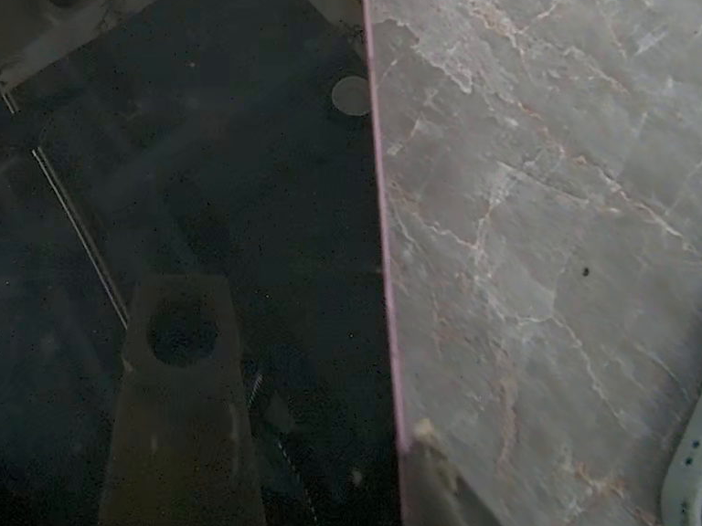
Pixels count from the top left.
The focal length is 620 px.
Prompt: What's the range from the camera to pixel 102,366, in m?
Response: 0.094 metres.

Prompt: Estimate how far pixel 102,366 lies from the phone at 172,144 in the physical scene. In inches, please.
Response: 1.4 inches.

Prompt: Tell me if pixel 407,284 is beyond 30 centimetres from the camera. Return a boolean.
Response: False

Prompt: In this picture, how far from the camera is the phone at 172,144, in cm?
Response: 10.0 centimetres.

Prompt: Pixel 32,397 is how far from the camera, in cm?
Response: 9.1 centimetres.

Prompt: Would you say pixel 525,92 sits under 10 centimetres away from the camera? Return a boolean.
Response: False

